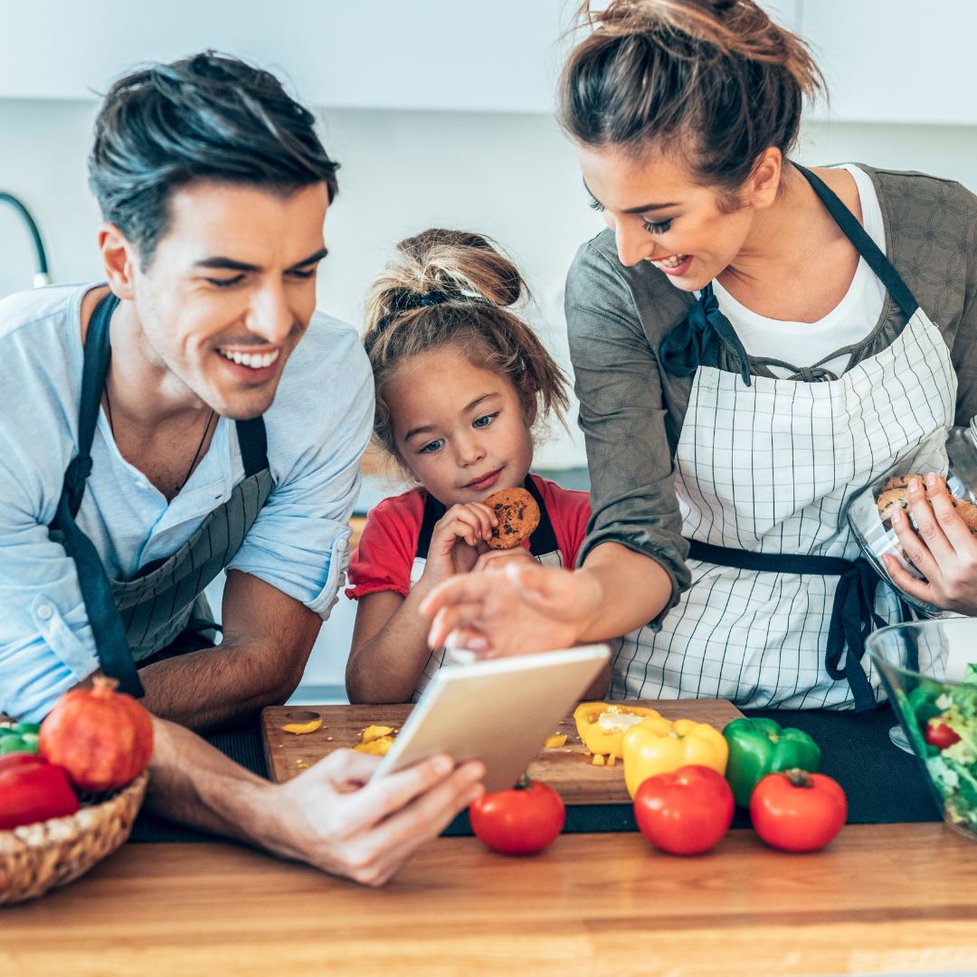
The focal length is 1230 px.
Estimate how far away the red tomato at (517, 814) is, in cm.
118.0
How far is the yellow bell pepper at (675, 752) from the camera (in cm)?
130.1
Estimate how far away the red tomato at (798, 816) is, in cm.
119.8
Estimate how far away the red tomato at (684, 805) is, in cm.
118.4
